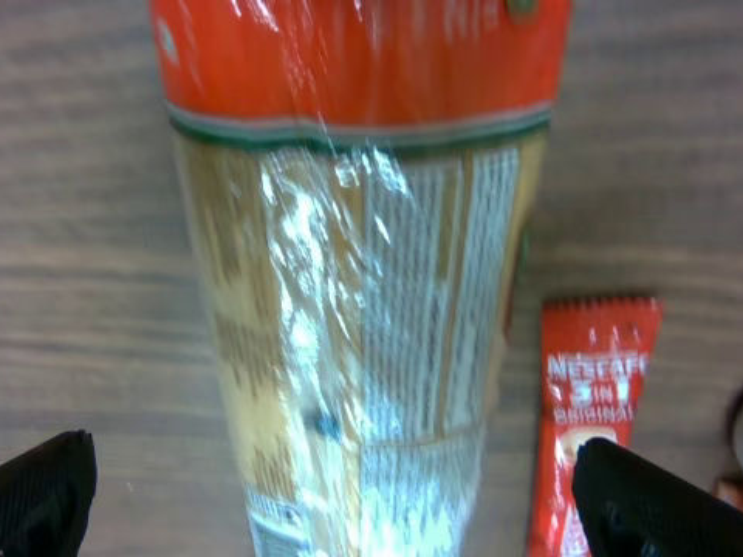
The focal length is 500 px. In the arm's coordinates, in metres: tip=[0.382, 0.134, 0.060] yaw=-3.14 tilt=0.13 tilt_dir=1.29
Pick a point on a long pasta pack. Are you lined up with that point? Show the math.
Long pasta pack: pixel (359, 107)
Where the gripper would land: (340, 363)
Offset right in the image: about 0.002 m
Offset up in the image: about 0.059 m
Image right, in the arm's axes = (cos(yaw), sin(yaw)) = (cos(-3.14), sin(-3.14)) = (-1.000, -0.002)
Image up, in the arm's axes = (-sin(yaw), cos(yaw)) = (0.002, -1.000)
Move = offset right * image right + offset up * image up = 0.002 * (-1.000, -0.002) + 0.059 * (0.002, -1.000) = (-0.002, -0.059) m
New position = tip + move = (0.382, 0.134) + (-0.002, -0.059) = (0.380, 0.075) m
Length of the move = sqrt((-0.002)^2 + (-0.059)^2) = 0.059 m
Lined up (within 0.02 m)? 0.059 >= 0.02, so no
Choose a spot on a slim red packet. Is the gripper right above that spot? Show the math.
Slim red packet: pixel (599, 331)
Where the gripper would land: (340, 363)
Offset right in the image: about 0.076 m
Offset up in the image: about -0.012 m, after correcting for the viewing angle (in raw pixels, the point is above the landing spot)
Image right, in the arm's axes = (cos(yaw), sin(yaw)) = (cos(-3.14), sin(-3.14)) = (-1.000, -0.002)
Image up, in the arm's axes = (-sin(yaw), cos(yaw)) = (0.002, -1.000)
Move = offset right * image right + offset up * image up = 0.076 * (-1.000, -0.002) + (-0.012) * (0.002, -1.000) = (-0.076, 0.012) m
New position = tip + move = (0.382, 0.134) + (-0.076, 0.012) = (0.306, 0.146) m
Length of the move = sqrt((-0.076)^2 + 0.012^2) = 0.077 m
Lined up (within 0.02 m)? 0.077 >= 0.02, so no
